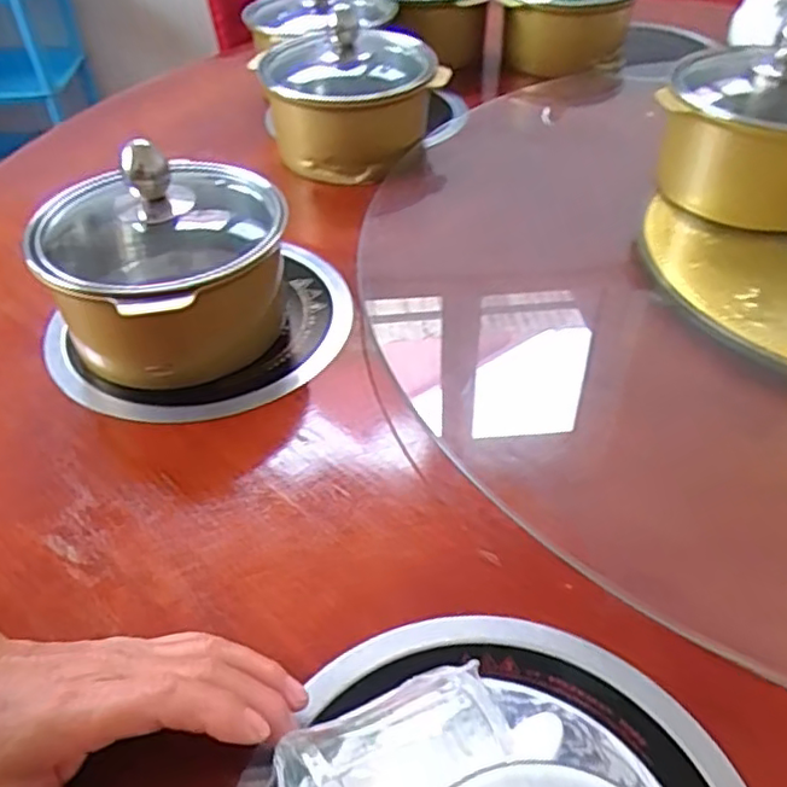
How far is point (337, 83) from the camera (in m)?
0.64
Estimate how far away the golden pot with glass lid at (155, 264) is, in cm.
48.0
